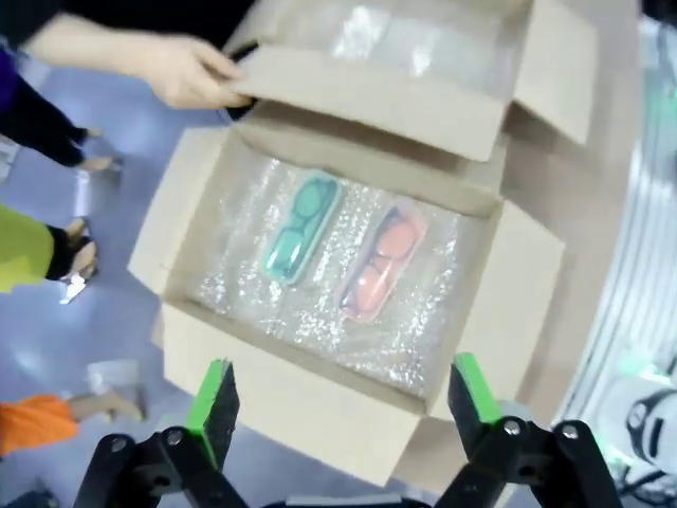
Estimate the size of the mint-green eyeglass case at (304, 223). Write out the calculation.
Physical size ≈ 16.7 cm
Endpoints: (276, 279), (329, 174)
Apparent size = √((329 - 276)² + (279 - 174)²) = 118 px
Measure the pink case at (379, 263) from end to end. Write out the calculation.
Physical size ≈ 17.4 cm
Endpoints: (349, 316), (414, 205)
Apparent size = √((414 - 349)² + (316 - 205)²) = 129 px
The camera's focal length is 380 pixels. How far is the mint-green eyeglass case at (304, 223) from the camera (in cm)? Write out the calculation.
Depth = focal length · physical size / apparent size = 380 · 16.7 / 118 = 53.8 cm
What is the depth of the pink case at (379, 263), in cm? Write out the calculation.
Depth = focal length · physical size / apparent size = 380 · 17.4 / 129 = 51.3 cm
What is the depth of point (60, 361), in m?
1.647
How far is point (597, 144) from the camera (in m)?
0.471
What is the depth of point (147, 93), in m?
1.786
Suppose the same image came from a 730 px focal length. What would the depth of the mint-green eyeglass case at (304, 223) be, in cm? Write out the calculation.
Depth = focal length · physical size / apparent size = 730 · 16.7 / 118 = 103.3 cm
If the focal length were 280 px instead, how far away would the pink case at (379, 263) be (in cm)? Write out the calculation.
Depth = focal length · physical size / apparent size = 280 · 17.4 / 129 = 37.8 cm
